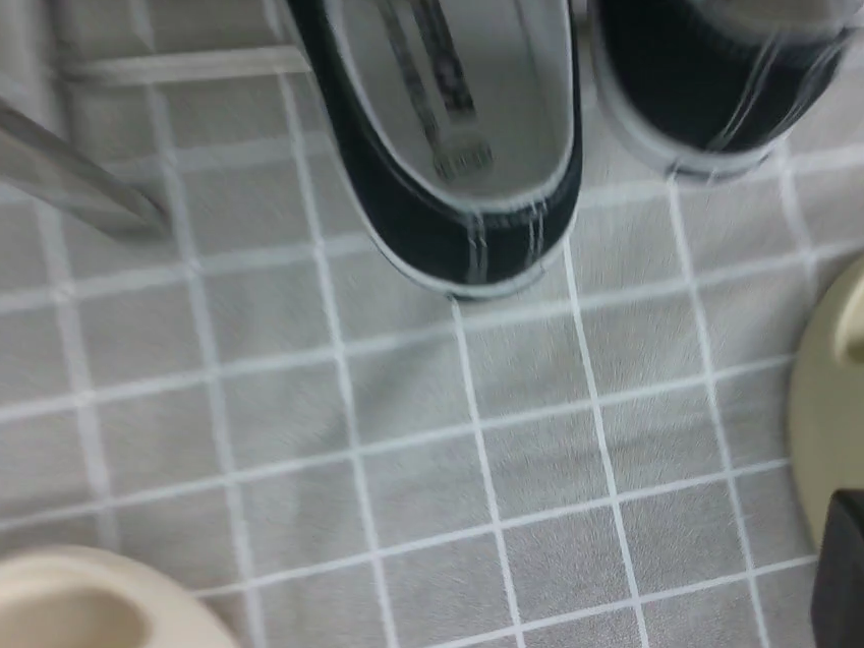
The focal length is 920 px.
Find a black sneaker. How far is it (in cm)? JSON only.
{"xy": [721, 36], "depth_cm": 25.6}
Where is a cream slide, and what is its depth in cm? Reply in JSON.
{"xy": [64, 621], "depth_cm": 33.8}
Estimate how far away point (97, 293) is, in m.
0.377
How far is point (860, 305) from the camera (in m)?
0.386
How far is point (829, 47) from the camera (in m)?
0.266
